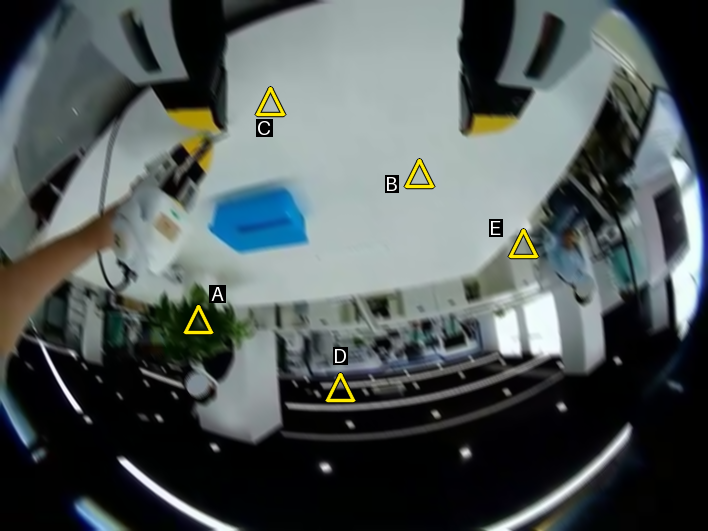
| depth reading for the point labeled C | 0.237 m |
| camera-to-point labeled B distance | 0.383 m |
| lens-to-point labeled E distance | 2.407 m |
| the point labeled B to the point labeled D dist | 5.602 m |
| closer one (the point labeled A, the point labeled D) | the point labeled A |
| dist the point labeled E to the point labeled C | 3.304 m |
